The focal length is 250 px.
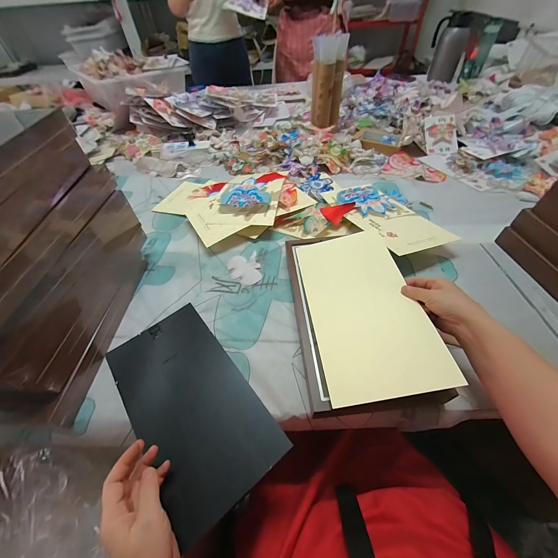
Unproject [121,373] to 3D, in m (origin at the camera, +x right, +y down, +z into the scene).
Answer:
(-0.271, 0.163, 0.440)

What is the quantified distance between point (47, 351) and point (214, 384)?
0.242 m

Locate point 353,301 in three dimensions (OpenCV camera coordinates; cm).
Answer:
(12.9, 4.0, 44.3)

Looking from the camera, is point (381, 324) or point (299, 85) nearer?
point (381, 324)

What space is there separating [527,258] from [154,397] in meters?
0.769

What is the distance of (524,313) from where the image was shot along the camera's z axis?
0.485 meters

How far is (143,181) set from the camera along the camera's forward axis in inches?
34.29

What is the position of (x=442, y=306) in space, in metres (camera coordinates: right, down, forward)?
(0.243, 0.041, 0.379)

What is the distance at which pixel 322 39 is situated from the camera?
0.851m

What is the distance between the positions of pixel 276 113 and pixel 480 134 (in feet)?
2.824

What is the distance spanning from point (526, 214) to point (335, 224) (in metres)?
0.390

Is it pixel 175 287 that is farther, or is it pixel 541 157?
pixel 541 157

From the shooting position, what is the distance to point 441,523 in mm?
381

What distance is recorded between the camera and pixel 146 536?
0.806ft

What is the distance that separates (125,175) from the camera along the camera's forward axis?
0.918 metres

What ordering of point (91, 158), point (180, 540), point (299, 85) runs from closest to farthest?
point (180, 540)
point (91, 158)
point (299, 85)

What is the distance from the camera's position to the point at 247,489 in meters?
0.330

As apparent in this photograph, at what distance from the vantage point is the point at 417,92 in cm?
110.0

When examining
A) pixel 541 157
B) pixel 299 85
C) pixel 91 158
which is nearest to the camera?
pixel 541 157

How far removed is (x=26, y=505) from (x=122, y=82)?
1513 mm

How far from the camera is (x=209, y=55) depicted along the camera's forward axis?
166.2cm

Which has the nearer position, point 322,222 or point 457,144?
point 322,222

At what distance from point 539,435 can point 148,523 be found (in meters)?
0.428
